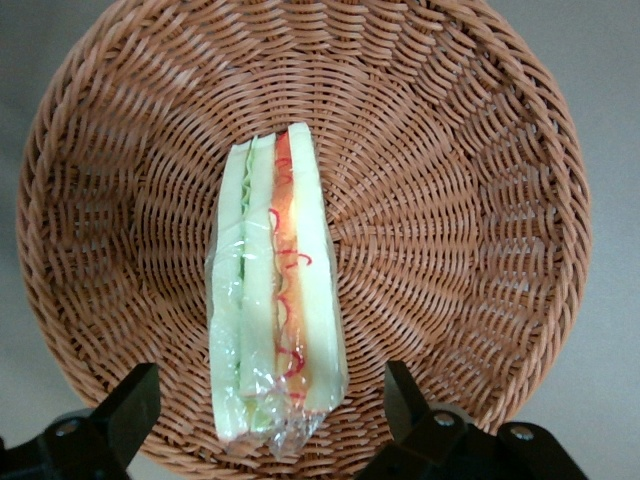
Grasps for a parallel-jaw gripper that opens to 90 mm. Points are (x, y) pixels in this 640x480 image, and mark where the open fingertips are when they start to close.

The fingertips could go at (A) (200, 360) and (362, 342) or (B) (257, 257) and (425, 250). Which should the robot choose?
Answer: A

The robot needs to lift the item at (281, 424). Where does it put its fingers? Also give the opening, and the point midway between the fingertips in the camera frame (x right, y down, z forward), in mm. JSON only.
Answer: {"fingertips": [[188, 330], [359, 289]], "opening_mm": 74, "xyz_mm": [-21, 27, 160]}

